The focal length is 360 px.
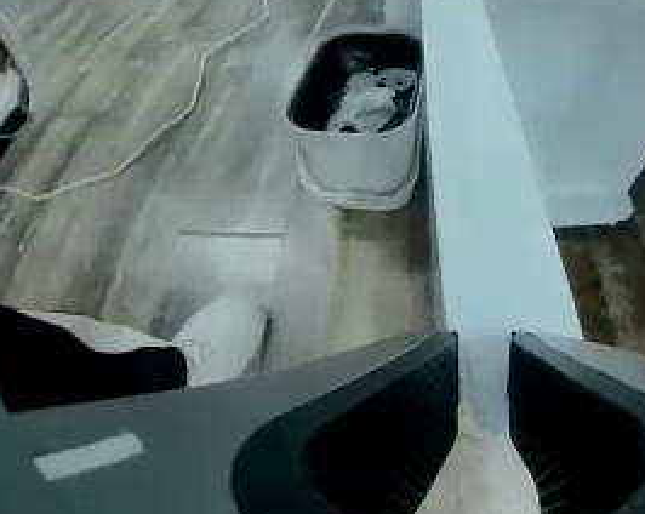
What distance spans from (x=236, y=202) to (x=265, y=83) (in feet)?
1.101

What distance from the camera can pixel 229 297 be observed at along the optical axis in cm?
60.8

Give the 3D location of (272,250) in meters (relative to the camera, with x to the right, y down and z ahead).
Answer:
(-0.079, -0.009, 0.637)

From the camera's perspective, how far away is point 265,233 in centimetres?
65.7

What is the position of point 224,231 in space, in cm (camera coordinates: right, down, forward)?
(-17.0, -4.0, 68.4)

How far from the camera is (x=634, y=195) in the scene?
0.466 meters

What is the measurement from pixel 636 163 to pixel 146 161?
938 mm

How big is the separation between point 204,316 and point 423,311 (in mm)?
313

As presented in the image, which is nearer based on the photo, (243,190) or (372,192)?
(372,192)

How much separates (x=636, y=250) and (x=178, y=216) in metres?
0.800

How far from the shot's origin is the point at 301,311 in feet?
1.906

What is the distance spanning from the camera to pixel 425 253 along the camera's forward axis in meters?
0.555

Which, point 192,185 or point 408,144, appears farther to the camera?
point 192,185

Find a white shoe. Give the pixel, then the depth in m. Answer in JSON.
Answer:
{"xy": [219, 343], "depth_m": 0.557}

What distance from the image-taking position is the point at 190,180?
76.5cm

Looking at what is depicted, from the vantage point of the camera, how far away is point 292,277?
608 millimetres

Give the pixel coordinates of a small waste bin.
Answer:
(357, 110)

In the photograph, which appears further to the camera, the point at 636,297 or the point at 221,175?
the point at 221,175

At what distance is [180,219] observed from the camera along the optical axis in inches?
28.61
